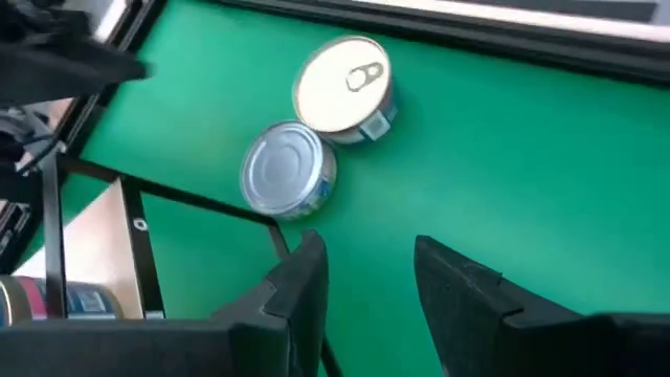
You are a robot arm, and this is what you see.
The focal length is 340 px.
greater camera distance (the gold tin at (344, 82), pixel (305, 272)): gold tin at (344, 82)
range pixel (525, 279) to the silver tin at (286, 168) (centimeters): 20
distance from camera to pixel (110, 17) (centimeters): 58
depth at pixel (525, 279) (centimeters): 22
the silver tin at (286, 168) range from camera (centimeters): 30
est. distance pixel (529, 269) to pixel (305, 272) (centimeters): 20
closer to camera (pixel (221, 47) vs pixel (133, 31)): pixel (221, 47)
